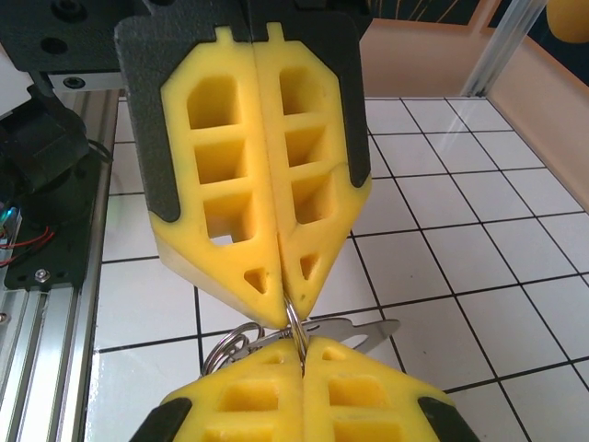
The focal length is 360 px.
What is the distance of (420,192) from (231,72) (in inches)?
20.09

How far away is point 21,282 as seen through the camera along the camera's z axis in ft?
1.19

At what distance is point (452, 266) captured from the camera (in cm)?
46.7

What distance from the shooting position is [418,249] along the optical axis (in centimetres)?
47.6

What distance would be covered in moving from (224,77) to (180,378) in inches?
12.98

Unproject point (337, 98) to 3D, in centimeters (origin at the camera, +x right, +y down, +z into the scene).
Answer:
(1.0, -3.0, 8.5)

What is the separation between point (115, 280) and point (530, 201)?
601mm

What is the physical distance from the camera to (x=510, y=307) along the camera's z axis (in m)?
0.44

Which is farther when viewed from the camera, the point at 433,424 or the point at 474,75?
the point at 474,75

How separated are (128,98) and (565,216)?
666 millimetres

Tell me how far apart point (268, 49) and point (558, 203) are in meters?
0.65

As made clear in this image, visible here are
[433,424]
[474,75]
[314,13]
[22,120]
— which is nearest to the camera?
[433,424]

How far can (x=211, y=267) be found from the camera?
3.00 inches

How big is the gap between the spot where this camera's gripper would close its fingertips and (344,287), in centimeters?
33.8

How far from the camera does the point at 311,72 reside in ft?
0.27

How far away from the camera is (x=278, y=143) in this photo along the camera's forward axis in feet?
0.26

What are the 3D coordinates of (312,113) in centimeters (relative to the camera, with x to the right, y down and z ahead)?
(0.4, -2.6, 8.4)

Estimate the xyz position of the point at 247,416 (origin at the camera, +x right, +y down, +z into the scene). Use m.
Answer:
(-0.008, 0.031, 0.059)

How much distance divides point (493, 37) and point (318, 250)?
835 millimetres

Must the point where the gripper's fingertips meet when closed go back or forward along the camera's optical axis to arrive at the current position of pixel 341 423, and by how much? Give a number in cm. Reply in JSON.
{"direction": "back", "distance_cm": 3.6}

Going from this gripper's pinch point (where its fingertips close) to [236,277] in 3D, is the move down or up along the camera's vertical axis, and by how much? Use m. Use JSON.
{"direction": "up", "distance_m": 0.023}

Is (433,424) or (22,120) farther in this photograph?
(22,120)

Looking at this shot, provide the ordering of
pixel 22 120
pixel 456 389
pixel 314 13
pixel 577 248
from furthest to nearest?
pixel 577 248 > pixel 456 389 > pixel 22 120 > pixel 314 13

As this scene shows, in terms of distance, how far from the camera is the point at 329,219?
3.40 inches

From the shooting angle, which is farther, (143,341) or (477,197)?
(477,197)

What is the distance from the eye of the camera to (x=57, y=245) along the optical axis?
0.39 meters

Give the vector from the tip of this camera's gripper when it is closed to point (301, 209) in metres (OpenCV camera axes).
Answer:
(0.000, -0.039, 0.007)
